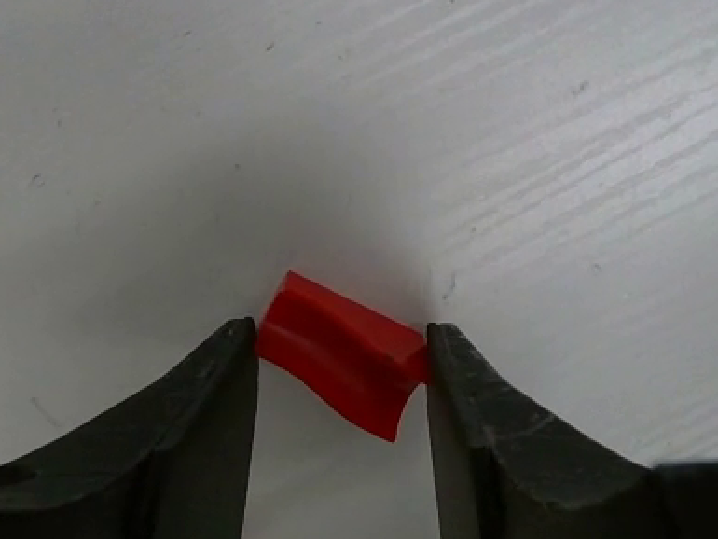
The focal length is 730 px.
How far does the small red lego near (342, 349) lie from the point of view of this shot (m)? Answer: About 0.146 m from the camera.
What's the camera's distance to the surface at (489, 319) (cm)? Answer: I'd estimate 15.3 cm.
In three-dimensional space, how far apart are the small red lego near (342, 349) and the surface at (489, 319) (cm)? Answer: The distance is about 3.2 cm.
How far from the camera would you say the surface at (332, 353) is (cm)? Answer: About 14.6 cm from the camera.
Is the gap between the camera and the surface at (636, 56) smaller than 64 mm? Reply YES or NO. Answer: NO.
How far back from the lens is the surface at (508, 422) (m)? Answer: 0.091 m or so.
